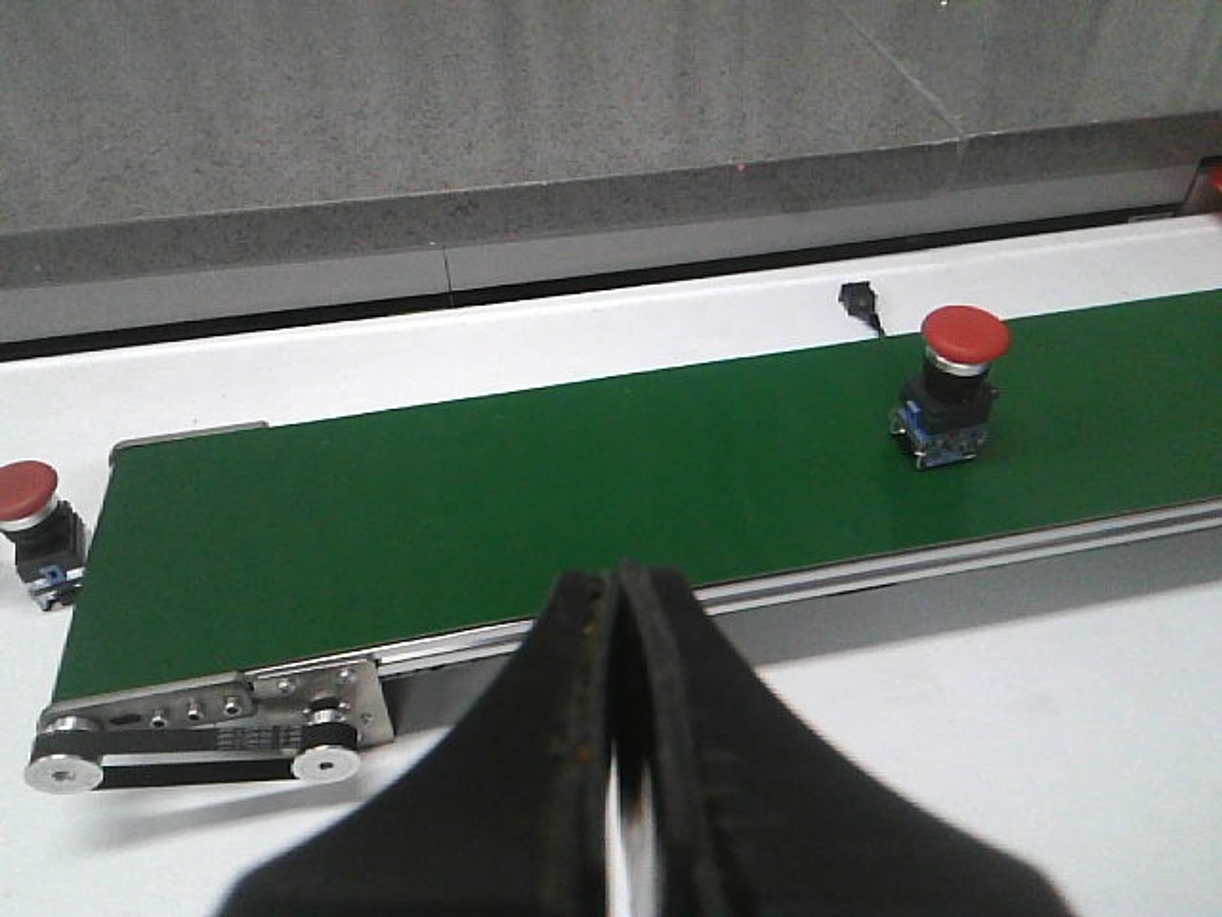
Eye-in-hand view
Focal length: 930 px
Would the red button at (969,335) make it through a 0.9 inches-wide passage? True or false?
false
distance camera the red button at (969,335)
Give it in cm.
approx. 42.2 centimeters
